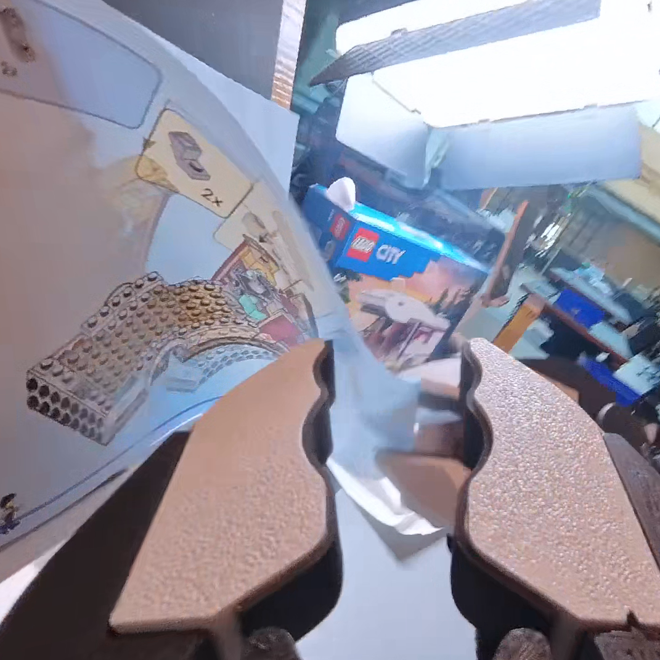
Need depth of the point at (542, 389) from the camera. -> ~9.9cm
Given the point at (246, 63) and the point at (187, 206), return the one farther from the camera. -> the point at (246, 63)
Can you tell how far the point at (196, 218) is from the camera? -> ~16.0cm
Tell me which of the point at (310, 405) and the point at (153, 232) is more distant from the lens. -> the point at (153, 232)
